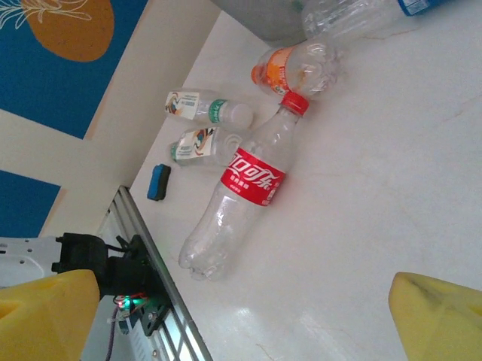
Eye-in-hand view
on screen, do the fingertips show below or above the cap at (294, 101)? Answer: Below
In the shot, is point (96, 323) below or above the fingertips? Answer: Below
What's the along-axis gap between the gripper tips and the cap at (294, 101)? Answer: Roughly 26.2 cm
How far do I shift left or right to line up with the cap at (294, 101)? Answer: Right: 5.6 cm
